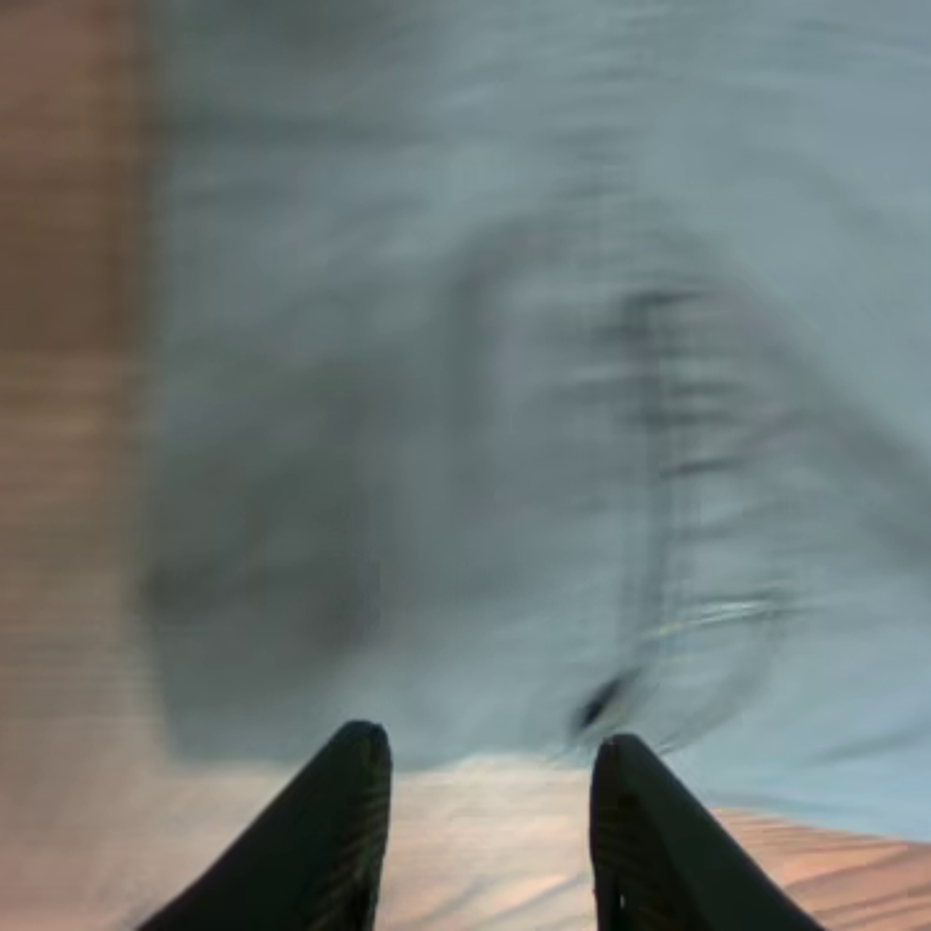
**Question:** Is the grey cloth at (x=738, y=327) less than 6 cm from the gripper's fingertips? (Y/N)
**Answer:** N.

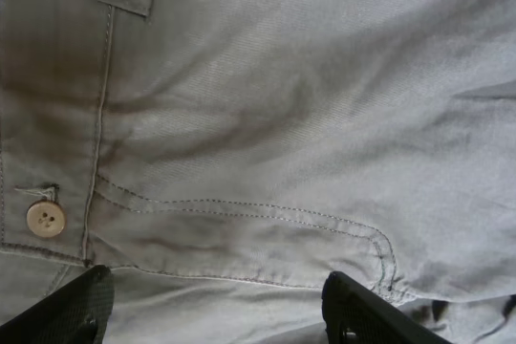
**Question:** Is the grey cloth at (x=273, y=141) less than 4 cm from the gripper's fingertips? (Y/N)
**Answer:** N.

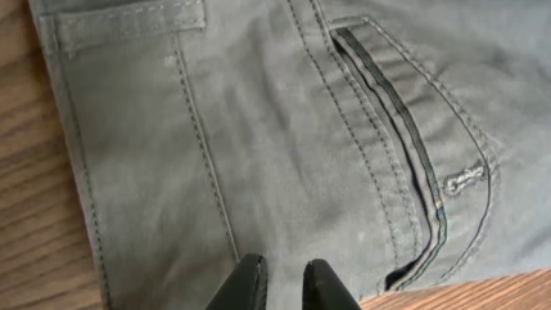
**Question:** Is the grey cloth at (x=373, y=79) less than 5.1 cm from the gripper's fingertips? (Y/N)
**Answer:** N.

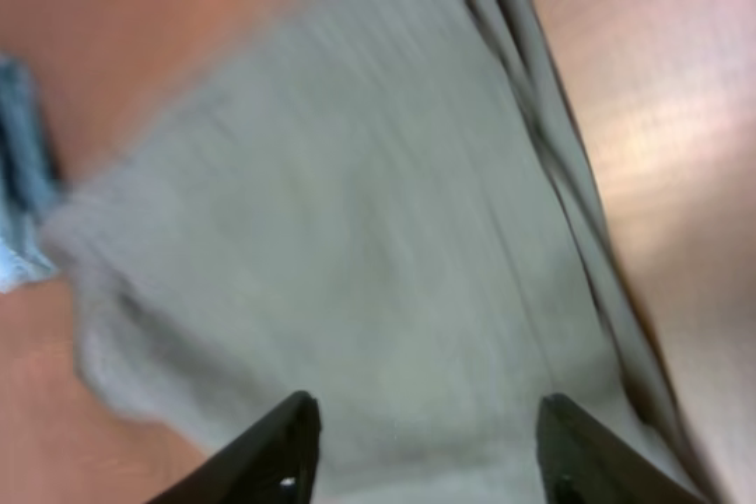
**Question:** Is the grey cloth at (x=336, y=242) less than 9 cm from the gripper's fingertips? (Y/N)
**Answer:** N.

